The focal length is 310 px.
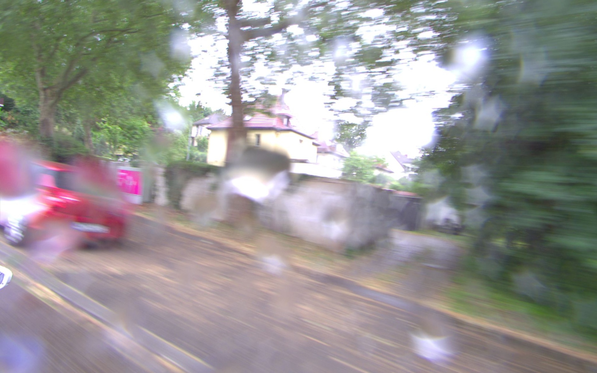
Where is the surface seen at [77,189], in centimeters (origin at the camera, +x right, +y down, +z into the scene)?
(-412, -9, 568)

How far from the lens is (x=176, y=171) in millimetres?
13142

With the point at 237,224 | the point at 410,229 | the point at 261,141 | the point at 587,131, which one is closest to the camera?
the point at 587,131

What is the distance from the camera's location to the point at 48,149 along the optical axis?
689 inches

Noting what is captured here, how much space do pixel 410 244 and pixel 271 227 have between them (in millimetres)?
7884

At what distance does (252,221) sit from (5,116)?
51.0 meters

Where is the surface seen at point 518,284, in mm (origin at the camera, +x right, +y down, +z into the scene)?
(5454, 2156, 7650)

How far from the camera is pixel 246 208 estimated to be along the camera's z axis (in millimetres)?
9629

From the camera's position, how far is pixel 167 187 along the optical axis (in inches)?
537

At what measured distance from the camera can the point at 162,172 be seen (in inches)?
545

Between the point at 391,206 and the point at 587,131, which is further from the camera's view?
the point at 391,206

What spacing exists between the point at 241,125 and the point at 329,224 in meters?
4.06

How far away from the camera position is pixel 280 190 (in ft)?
35.1

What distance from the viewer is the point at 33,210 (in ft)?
16.1

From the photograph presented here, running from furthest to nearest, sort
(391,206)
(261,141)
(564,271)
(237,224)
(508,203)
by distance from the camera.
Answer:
(261,141) > (391,206) > (237,224) > (564,271) > (508,203)

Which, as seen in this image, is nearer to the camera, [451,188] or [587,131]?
[587,131]

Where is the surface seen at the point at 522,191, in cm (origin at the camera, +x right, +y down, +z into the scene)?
(362, -5, 499)

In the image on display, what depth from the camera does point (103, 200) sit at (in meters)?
5.71

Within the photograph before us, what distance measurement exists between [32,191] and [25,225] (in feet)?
1.86

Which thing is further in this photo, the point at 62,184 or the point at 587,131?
the point at 62,184

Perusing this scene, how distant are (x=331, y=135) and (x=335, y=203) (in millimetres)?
6135

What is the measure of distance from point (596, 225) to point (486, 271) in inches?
146

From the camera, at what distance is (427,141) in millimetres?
11405
